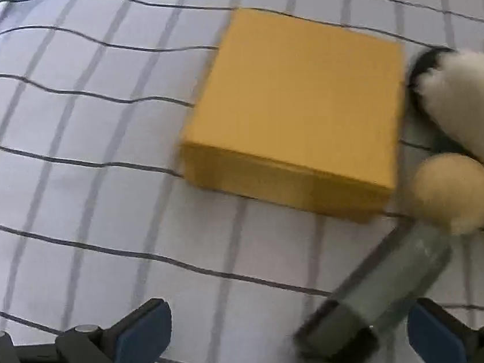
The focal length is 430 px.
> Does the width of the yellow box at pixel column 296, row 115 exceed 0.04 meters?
yes
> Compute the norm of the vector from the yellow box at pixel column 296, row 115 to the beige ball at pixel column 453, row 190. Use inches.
around 2.8 inches
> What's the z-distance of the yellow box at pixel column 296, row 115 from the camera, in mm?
around 169 millimeters
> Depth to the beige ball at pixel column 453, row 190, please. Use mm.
around 167 millimeters
